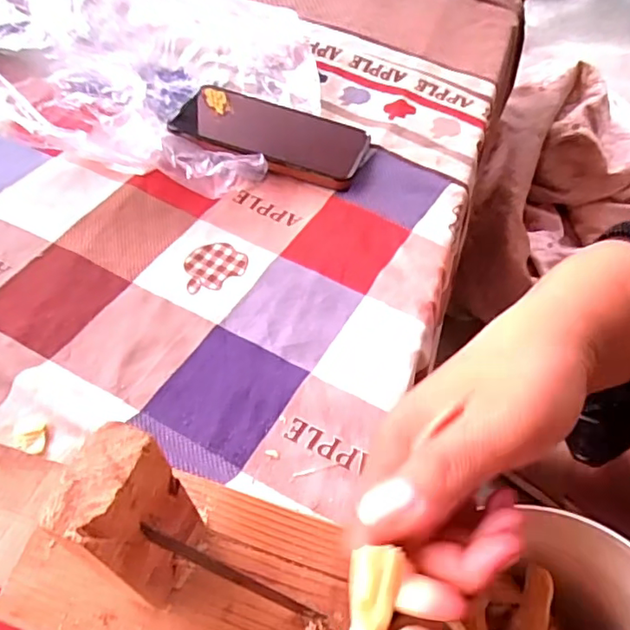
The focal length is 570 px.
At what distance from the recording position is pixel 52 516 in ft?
0.61

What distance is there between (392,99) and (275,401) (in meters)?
0.35

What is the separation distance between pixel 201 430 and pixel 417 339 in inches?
6.09

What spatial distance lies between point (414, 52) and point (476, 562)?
56.1 centimetres

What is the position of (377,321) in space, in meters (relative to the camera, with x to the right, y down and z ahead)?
(0.044, 0.005, 0.399)

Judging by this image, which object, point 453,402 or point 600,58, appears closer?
point 453,402

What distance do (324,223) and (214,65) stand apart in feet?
0.69

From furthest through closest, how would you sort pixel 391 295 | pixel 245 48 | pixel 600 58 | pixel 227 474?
pixel 600 58
pixel 245 48
pixel 391 295
pixel 227 474

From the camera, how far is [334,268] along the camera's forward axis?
1.397 feet

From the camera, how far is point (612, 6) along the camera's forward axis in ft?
5.00

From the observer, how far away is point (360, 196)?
0.47m

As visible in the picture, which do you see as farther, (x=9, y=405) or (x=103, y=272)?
(x=103, y=272)

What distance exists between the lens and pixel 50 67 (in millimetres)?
460

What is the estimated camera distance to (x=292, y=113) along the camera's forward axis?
52.4 centimetres

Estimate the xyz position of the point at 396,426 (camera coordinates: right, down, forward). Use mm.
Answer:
(31, 42, 212)

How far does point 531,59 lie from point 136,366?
1280 millimetres

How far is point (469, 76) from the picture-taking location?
58.9 cm

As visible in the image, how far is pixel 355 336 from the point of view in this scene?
1.278 ft

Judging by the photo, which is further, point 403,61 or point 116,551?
point 403,61

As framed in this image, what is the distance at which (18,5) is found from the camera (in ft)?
1.64

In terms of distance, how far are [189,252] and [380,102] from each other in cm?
25.9

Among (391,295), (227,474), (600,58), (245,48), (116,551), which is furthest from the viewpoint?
(600,58)

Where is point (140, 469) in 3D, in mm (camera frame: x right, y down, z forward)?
(-61, 54, 202)
